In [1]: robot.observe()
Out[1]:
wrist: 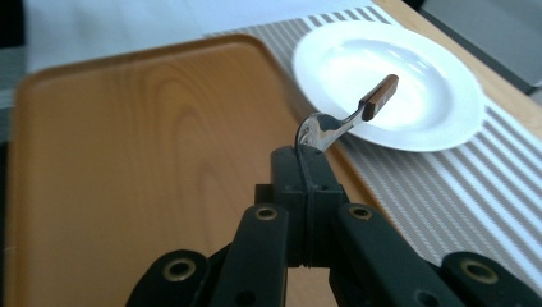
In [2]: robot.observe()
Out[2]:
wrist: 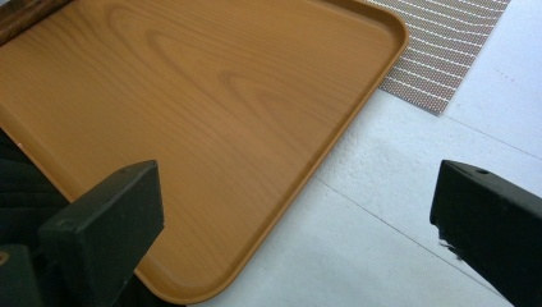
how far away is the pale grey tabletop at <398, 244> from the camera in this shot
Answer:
16.1 cm, roughly.
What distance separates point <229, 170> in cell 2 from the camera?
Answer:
19.0 cm, roughly.
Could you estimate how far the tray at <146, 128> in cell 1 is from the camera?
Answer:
Somewhere near 26.8 cm.
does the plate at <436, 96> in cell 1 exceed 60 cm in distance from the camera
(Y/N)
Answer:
N
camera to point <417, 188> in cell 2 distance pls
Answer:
17.5 cm, roughly.
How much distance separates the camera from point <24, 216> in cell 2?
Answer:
18.9 cm, roughly.
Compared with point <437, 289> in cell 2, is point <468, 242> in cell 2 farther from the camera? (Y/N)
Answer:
N
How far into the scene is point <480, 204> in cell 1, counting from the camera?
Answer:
It's roughly 26.1 cm from the lens.
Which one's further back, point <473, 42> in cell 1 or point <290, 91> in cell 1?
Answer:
point <473, 42> in cell 1
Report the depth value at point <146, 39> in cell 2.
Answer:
I'd estimate 26.3 cm.
